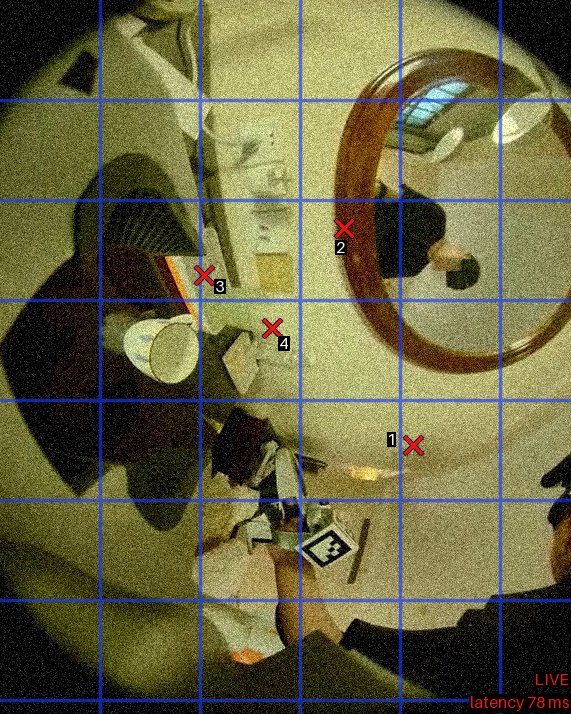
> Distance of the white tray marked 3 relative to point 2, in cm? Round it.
It comes to 27 cm.
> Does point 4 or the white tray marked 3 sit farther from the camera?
Point 4 sits farther back.
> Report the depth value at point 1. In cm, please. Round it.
I'd estimate 93 cm.
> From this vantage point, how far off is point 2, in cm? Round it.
26 cm, roughly.
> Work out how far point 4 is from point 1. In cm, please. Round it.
I get 124 cm.
